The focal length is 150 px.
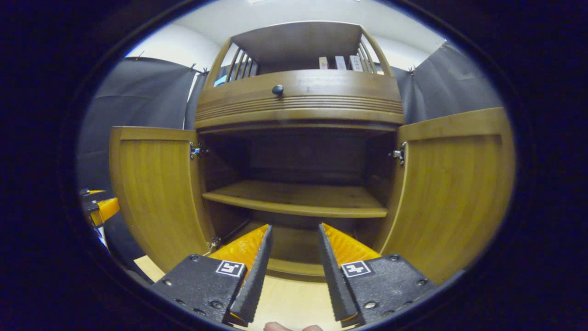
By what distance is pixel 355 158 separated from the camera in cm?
54.0

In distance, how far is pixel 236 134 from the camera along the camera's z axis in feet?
1.44

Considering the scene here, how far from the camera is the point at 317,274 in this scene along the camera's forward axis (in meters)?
0.36

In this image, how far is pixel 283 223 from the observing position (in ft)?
2.28

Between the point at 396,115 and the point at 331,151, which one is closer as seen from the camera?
the point at 396,115

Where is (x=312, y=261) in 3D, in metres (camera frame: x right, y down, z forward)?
(0.063, 0.381, 0.436)

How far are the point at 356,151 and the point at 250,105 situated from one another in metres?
0.42

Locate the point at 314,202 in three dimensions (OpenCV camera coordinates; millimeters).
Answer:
(51, 98, 367)

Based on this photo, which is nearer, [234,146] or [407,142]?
[407,142]

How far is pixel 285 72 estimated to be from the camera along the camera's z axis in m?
0.29

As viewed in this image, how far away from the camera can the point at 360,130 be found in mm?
303

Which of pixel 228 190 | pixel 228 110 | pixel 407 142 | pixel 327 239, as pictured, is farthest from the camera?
pixel 228 190

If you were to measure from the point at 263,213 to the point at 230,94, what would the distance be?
2.061 feet

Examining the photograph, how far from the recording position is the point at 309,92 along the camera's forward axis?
0.28 m

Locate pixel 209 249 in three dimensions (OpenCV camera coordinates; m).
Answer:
(-0.314, 0.336, 0.394)

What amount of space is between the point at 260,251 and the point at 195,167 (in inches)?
15.16

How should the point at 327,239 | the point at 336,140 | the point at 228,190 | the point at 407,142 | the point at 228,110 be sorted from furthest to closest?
the point at 336,140 → the point at 228,190 → the point at 228,110 → the point at 407,142 → the point at 327,239

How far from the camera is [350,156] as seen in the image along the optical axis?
21.39 inches

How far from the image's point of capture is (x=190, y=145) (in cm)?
33.5

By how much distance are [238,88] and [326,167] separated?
44.1 centimetres

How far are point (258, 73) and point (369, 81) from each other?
0.71 m

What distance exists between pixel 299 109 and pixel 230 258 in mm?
297
